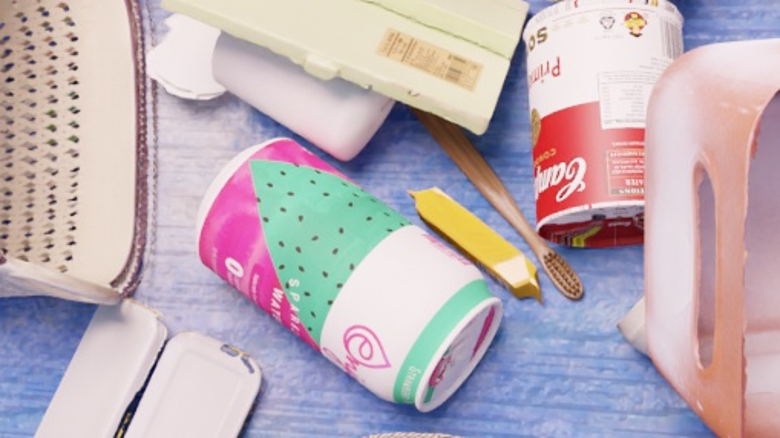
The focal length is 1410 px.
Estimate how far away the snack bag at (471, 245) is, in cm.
79.9
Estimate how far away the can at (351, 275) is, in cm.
78.2
